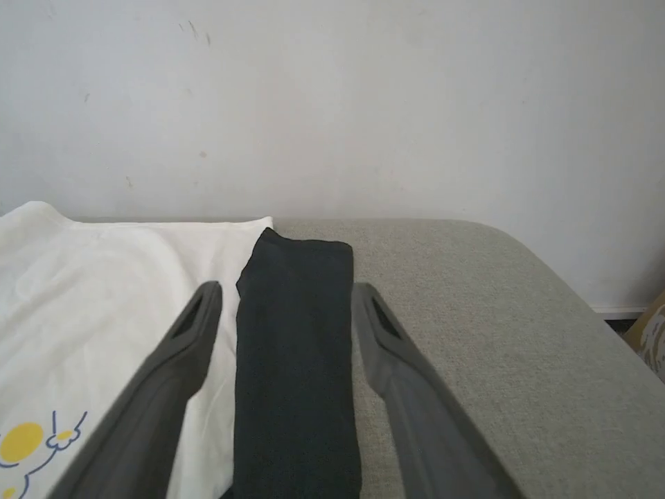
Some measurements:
the wall at (289, 104) depth: 0.477 m.
range to point (296, 75): 0.455 m.
point (149, 445) vs point (487, 211) nearer: Point (149, 445).
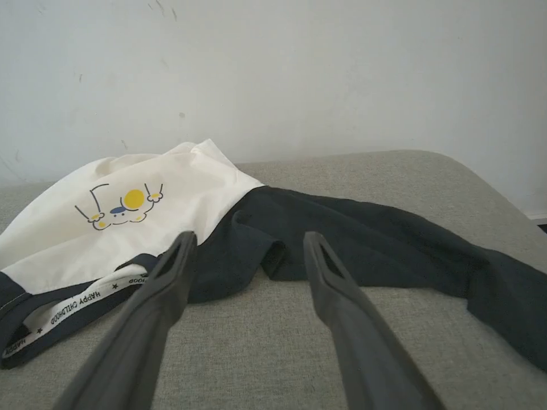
point (3, 257) depth: 0.232 m.
range to the small drawing at (121, 208): 0.297 m.
point (1, 225) vs point (62, 62) nearer: Point (1, 225).
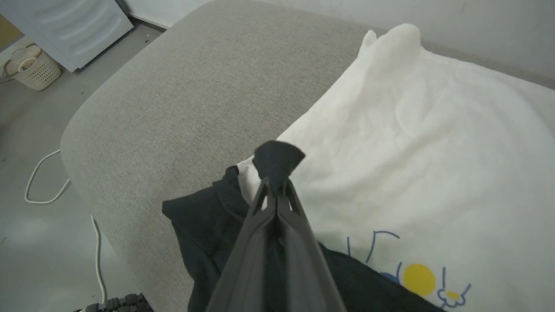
point (59, 267) depth: 0.672 m.
range to point (51, 160): 0.920 m.
point (340, 251) vs point (347, 134) nearer: Point (340, 251).
